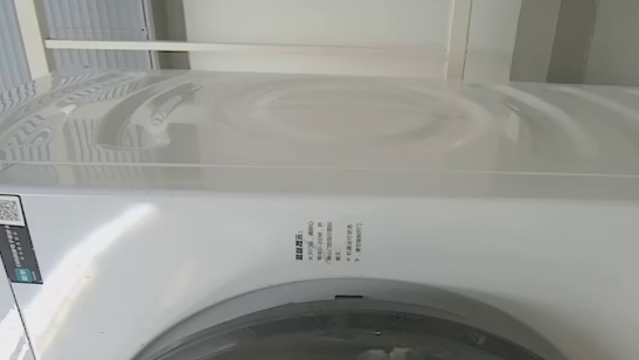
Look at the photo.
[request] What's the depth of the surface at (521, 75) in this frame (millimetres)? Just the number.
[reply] 1072
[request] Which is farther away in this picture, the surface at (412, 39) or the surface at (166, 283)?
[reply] surface at (412, 39)
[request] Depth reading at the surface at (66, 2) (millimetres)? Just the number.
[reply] 1158
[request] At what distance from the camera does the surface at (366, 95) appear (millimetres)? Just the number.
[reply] 610
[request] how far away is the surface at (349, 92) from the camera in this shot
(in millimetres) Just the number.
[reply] 620
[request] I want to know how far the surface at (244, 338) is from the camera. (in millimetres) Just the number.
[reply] 358
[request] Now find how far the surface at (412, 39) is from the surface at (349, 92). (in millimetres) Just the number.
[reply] 528
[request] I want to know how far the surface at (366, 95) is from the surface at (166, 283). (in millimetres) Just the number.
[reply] 310
